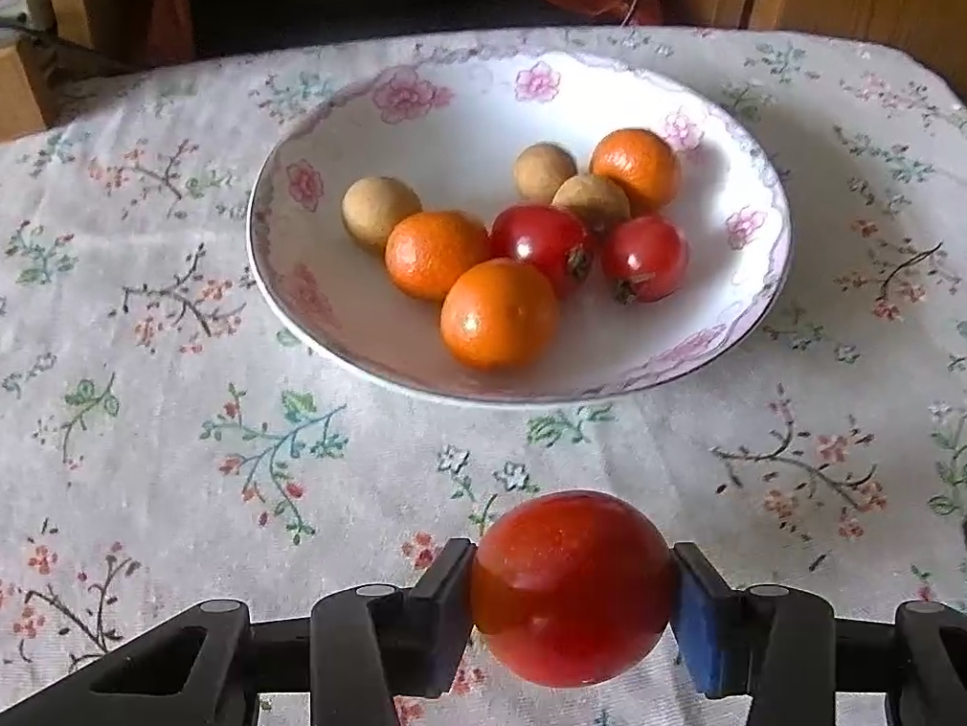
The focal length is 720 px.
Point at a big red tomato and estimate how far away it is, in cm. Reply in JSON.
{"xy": [571, 588], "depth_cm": 12.3}
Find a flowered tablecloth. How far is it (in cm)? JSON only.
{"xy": [101, 361], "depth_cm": 20.9}
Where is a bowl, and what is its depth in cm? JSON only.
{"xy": [757, 284], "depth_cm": 21.7}
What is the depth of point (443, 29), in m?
0.39
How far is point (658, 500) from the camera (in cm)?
20.5
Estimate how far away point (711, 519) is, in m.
0.20
